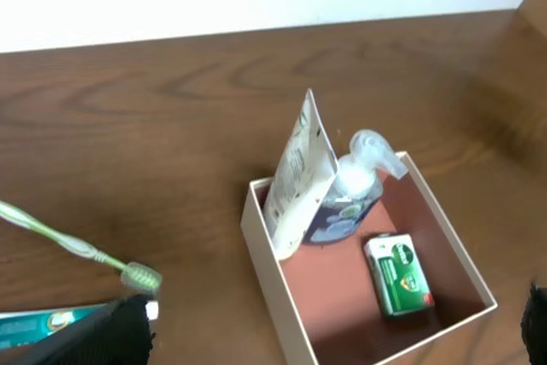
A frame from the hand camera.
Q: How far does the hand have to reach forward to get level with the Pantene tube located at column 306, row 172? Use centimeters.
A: 19.6 cm
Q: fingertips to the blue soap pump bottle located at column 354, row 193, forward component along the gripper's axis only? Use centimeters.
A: 25.6 cm
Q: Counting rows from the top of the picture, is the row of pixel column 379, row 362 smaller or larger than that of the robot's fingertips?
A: larger
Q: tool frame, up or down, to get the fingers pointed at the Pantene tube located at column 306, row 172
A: down
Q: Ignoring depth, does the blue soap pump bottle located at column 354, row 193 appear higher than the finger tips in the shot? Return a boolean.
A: true
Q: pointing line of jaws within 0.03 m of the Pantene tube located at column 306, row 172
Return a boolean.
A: false
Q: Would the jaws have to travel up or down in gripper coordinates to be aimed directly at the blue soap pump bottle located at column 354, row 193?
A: down
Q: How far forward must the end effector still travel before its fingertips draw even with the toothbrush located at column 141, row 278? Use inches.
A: 8.4 in
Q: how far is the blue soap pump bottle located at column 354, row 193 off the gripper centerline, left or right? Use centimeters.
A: right: 2.4 cm
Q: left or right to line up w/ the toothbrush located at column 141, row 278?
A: left
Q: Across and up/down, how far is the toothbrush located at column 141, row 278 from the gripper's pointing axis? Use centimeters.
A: left: 17.5 cm, then down: 17.8 cm
